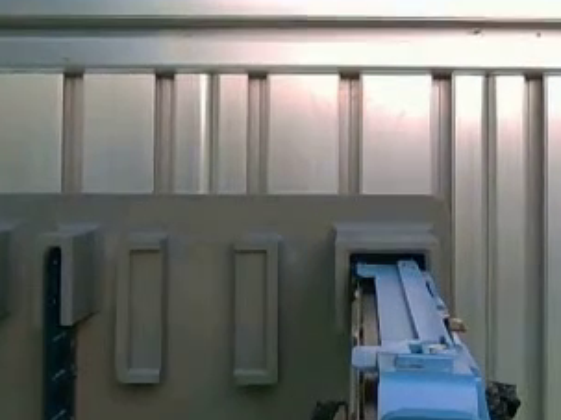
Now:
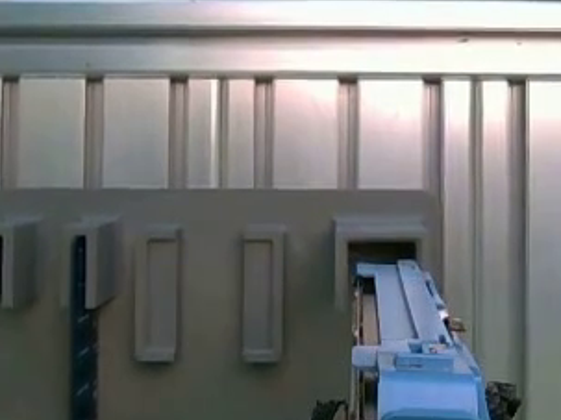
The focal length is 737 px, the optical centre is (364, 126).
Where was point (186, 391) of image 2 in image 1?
[172, 416]
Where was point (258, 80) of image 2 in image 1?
[251, 75]
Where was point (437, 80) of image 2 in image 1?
[447, 75]
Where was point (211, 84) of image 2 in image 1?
[201, 80]
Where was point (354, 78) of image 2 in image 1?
[357, 73]
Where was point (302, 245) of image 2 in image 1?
[299, 255]
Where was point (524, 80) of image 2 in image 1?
[542, 75]
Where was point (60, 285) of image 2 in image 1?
[34, 300]
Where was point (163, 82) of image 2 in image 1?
[148, 78]
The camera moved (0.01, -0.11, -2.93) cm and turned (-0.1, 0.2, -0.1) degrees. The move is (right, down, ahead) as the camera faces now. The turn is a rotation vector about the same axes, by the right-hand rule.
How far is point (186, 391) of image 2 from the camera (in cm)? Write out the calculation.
In image 1: (172, 416)
Lens distortion: small
Corrected for the turn = (172, 416) rotated by (0.1, -0.2, 0.1) degrees = (169, 414)
Parallax in y = 414 - 391 = 23 px
Pixels from centre = 414 - 126 = 288 px
Depth = (focal length * move down - pixels from centre * move ahead) / parallax = (737 * (-0.11) - 288 * (-2.93)) / 23 = (-81.07 - (-843.84)) / 23 = 762.77 / 23 = 33.2 cm
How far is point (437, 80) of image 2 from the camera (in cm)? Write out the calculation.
In image 1: (447, 75)
Lens distortion: small
Corrected for the turn = (447, 75) rotated by (0.1, -0.2, 0.1) degrees = (444, 74)
Parallax in x = 444 - 437 = 7 px, too small to triangulate
Estimated depth: about 34.8 cm
